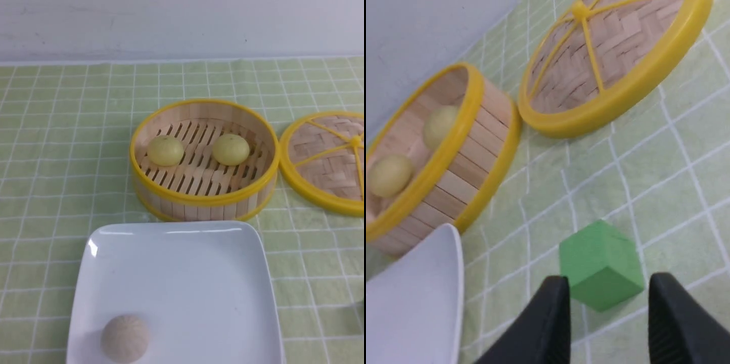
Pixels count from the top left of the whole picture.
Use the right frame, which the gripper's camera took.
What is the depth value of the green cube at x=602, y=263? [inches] 9.6 in
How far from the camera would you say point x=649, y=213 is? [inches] 11.4 in
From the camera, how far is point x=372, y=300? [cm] 49.0 cm
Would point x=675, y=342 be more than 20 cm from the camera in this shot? nope
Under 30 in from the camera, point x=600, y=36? yep
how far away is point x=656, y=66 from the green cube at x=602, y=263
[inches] 7.0 in
